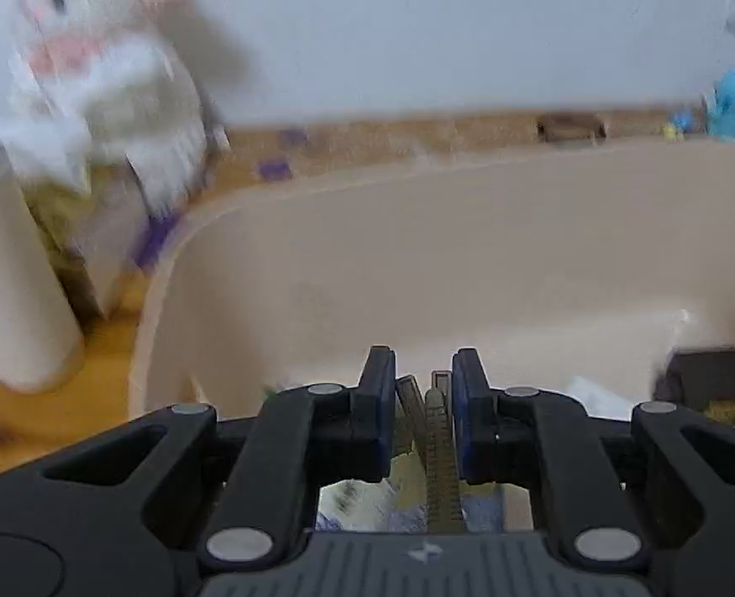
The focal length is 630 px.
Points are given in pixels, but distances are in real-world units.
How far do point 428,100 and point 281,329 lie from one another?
33.5 cm

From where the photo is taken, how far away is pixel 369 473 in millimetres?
105

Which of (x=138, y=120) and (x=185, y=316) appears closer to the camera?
(x=185, y=316)

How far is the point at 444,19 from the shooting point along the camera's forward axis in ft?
1.647

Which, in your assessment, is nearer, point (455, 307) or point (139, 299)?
point (455, 307)

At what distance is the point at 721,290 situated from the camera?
1.051ft

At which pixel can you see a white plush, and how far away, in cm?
(106, 60), 38.5 cm

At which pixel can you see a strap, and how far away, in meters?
(435, 446), 0.133 meters

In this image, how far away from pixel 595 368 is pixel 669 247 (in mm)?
79

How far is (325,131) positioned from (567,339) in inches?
12.19

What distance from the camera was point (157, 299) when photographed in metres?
0.222

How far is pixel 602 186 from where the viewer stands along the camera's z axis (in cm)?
29.0

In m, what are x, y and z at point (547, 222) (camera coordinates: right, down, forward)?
(0.088, -0.036, 0.298)

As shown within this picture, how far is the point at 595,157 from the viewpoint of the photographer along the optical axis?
28.0 cm

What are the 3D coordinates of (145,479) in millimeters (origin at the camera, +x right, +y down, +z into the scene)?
(-29, 24, 77)

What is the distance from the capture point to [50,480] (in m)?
0.073

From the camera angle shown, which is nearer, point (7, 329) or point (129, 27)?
point (7, 329)

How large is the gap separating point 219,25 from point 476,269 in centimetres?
33.8

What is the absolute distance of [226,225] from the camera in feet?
0.841
